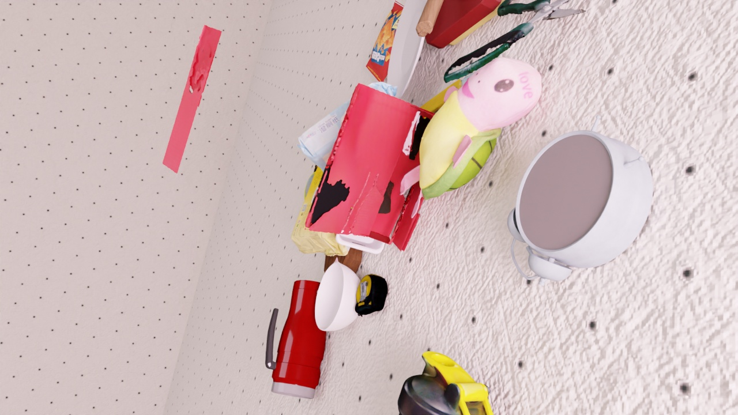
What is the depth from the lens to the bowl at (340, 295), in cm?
89.3
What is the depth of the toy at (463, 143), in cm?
66.0
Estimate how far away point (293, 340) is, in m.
0.914
